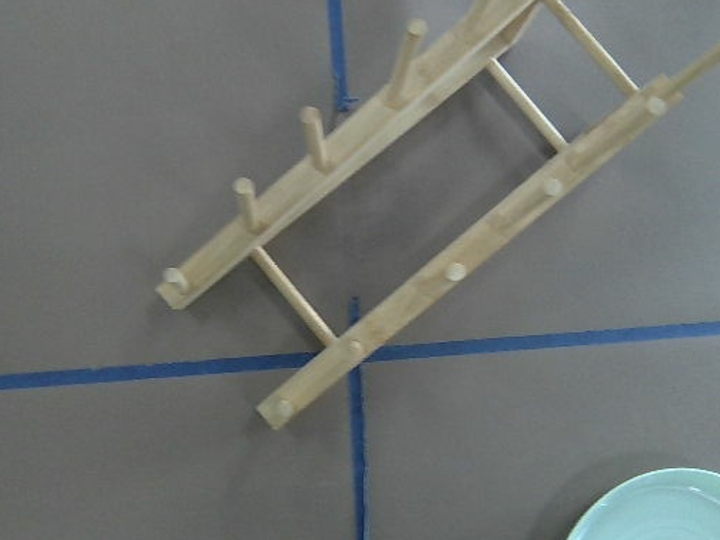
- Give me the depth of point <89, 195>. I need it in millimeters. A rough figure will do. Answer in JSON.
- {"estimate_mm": 446}
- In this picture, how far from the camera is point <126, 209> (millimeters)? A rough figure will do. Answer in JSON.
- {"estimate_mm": 447}
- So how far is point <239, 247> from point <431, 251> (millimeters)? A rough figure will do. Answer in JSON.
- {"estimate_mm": 131}
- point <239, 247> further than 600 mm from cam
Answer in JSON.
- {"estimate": false}
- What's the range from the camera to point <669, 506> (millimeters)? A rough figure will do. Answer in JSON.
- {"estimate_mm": 447}
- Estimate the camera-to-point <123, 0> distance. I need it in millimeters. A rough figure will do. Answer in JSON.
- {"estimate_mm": 471}
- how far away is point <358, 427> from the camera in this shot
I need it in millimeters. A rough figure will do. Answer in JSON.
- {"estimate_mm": 437}
